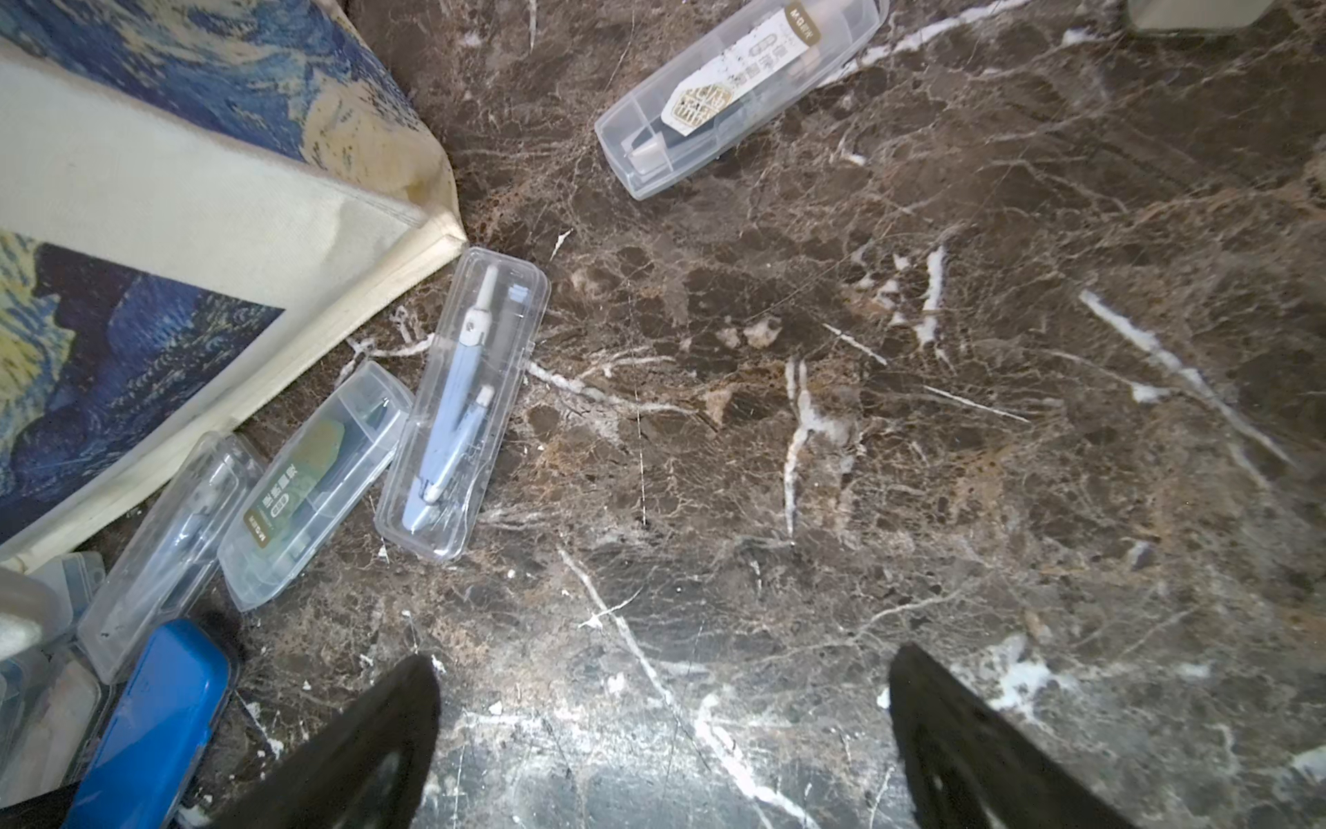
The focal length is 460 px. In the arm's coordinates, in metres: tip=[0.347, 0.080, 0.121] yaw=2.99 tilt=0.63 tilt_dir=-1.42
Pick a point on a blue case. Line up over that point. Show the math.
Blue case: pixel (159, 732)
Spot straight below the gripper: (717, 571)
Gap right in the image ~ -0.288 m
Gap up in the image ~ -0.084 m
Image right, in the arm's axes = (cos(yaw), sin(yaw)) = (cos(2.99), sin(2.99)) = (-0.989, 0.151)
Image up, in the arm's axes = (-sin(yaw), cos(yaw)) = (-0.151, -0.989)
Move = gap right * image right + gap up * image up = -0.288 * (-0.989, 0.151) + (-0.084) * (-0.151, -0.989) = (0.298, 0.040) m
Target = tip + move = (0.347, 0.080) + (0.298, 0.040) = (0.645, 0.120) m
Distance to move = sqrt(0.298**2 + 0.040**2) = 0.301 m
Already lined up (within 0.02 m)? 0.301 >= 0.02, so no
